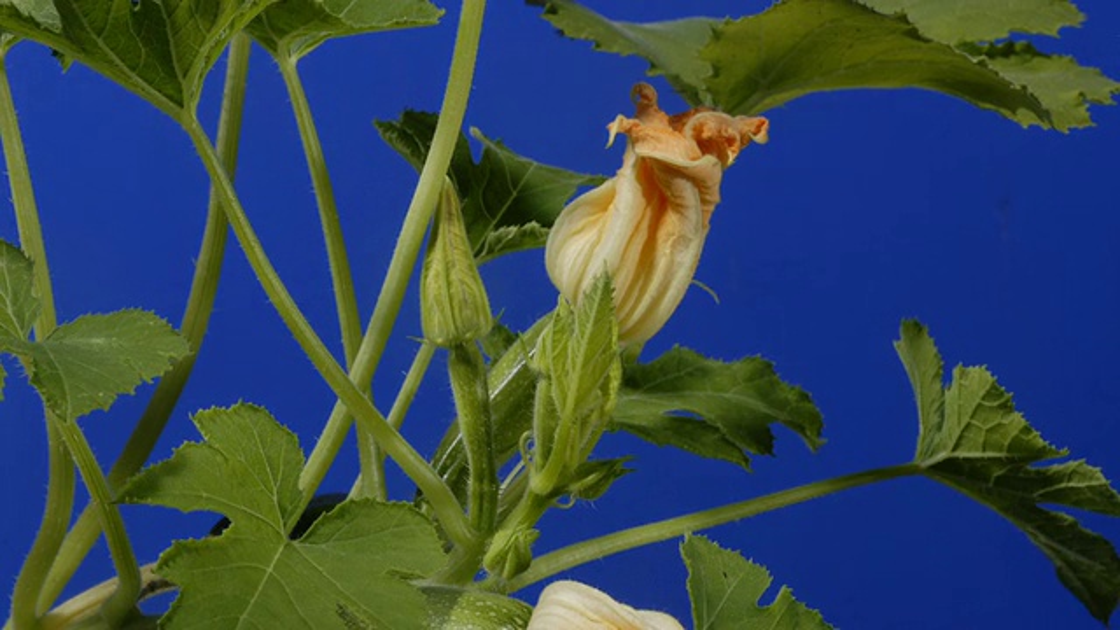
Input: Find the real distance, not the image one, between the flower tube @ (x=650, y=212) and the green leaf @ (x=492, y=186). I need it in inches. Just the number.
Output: 7.5
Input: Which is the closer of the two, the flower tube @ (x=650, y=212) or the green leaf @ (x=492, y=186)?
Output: flower tube
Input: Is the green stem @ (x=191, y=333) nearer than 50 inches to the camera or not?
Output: yes
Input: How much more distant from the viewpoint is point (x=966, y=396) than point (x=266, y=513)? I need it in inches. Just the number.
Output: 6.3
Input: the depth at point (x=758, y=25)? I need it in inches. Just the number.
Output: 33.7
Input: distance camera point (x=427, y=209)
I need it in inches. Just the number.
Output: 31.6
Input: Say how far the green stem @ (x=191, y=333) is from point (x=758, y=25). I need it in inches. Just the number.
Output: 9.9
